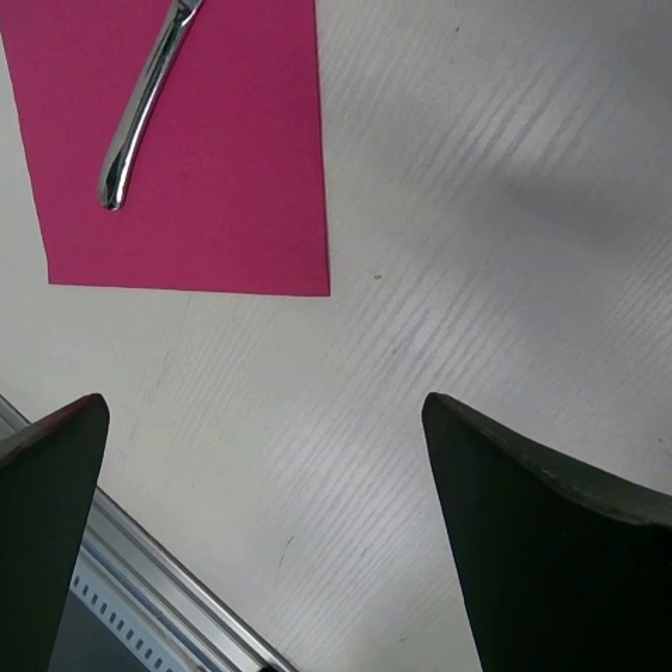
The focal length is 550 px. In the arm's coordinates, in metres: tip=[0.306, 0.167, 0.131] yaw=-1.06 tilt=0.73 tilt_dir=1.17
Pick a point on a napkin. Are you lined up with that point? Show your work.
Napkin: at (225, 183)
Where the gripper would land, going straight down: (395, 308)
Error right in the image ≈ -0.091 m
Error up in the image ≈ 0.053 m
Image right, in the arm's axes = (cos(yaw), sin(yaw)) = (cos(-1.06), sin(-1.06)) = (0.489, -0.872)
Image up, in the arm's axes = (-sin(yaw), cos(yaw)) = (0.872, 0.489)
Move = error right × image right + error up × image up = -0.091 × (0.489, -0.872) + 0.053 × (0.872, 0.489) = (0.002, 0.105) m
New position = tip + move = (0.306, 0.167) + (0.002, 0.105) = (0.308, 0.272) m
Distance to move = √(0.002² + 0.105²) = 0.105 m
Lined up (within 0.02 m)? 0.105 ≥ 0.02, so no
